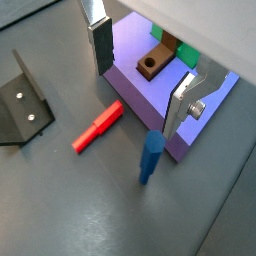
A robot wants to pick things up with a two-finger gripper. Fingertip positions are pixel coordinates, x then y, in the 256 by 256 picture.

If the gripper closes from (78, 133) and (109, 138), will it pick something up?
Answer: Yes

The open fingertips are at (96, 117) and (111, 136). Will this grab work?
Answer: Yes

